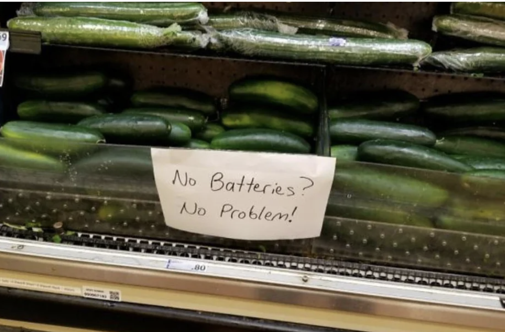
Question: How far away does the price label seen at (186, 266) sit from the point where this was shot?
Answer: approx. 43.7 in

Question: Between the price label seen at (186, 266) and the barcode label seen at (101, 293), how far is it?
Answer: approx. 5.4 in

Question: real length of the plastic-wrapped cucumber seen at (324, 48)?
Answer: approx. 12.9 in

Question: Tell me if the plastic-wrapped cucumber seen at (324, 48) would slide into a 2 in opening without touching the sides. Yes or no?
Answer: yes

